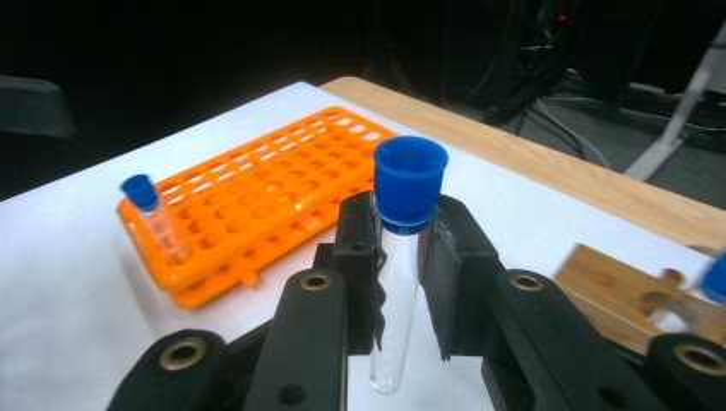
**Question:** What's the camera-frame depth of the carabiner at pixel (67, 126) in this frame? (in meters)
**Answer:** I don't see any carabiner in this image.

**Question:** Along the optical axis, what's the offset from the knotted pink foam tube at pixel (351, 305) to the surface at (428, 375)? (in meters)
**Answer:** I can't see the knotted pink foam tube here.

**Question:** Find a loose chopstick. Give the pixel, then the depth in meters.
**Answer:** No loose chopstick in view, so I can't say.

